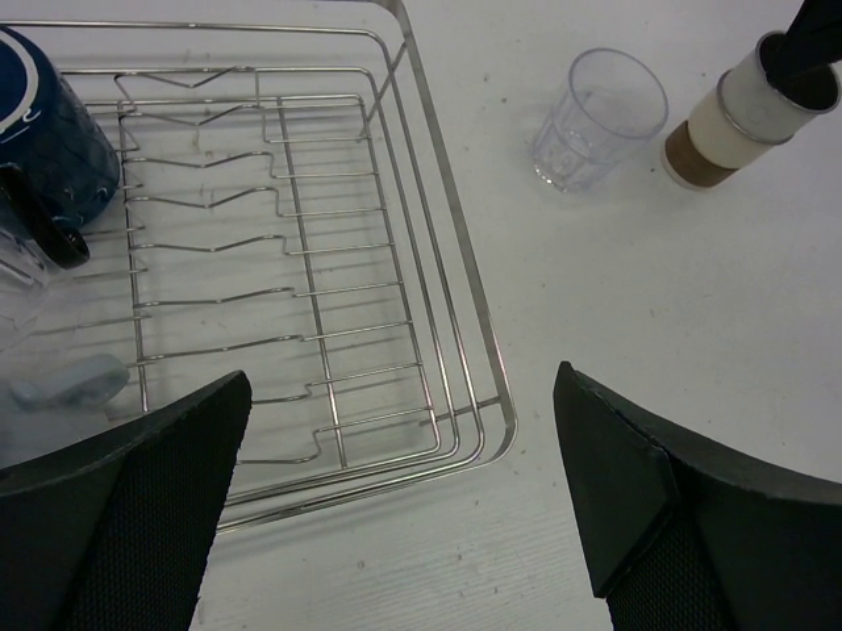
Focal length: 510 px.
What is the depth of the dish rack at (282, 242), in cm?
36.0
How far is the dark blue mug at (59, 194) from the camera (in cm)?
26.6
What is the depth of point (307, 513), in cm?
32.4
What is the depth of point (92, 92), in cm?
37.8
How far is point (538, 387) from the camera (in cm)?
38.8
